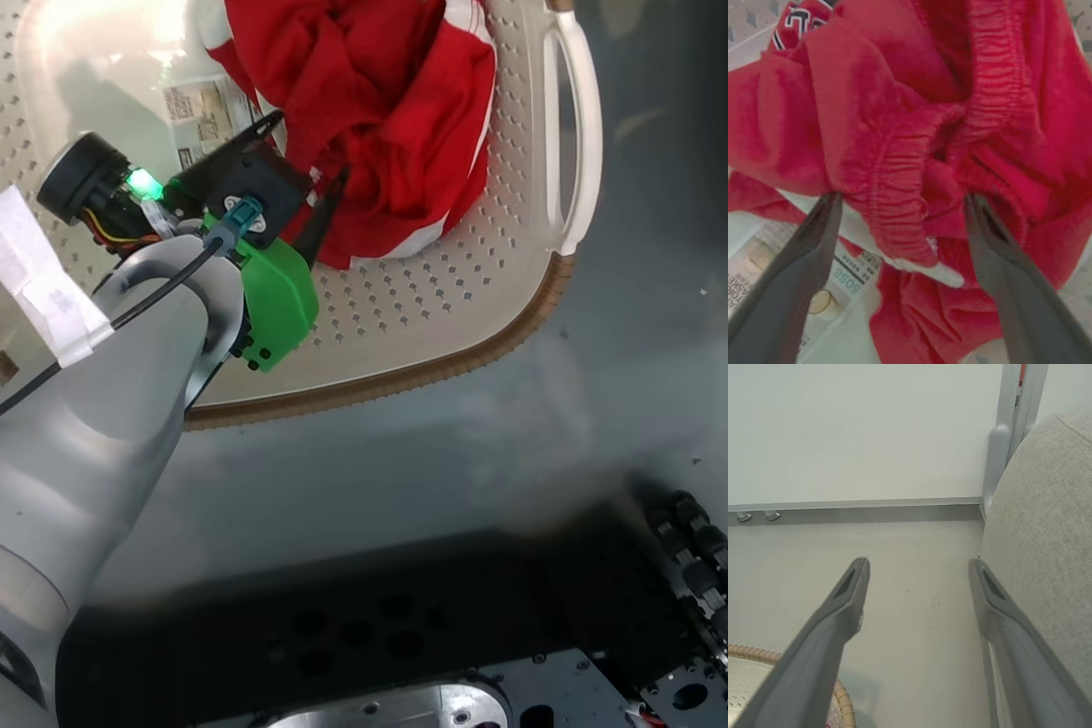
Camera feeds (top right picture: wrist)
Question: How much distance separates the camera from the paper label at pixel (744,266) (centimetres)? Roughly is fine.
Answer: 14 cm

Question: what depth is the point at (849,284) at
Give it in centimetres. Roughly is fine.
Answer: 16 cm

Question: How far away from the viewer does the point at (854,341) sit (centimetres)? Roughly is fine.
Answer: 16 cm

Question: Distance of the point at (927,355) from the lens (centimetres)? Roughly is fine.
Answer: 15 cm

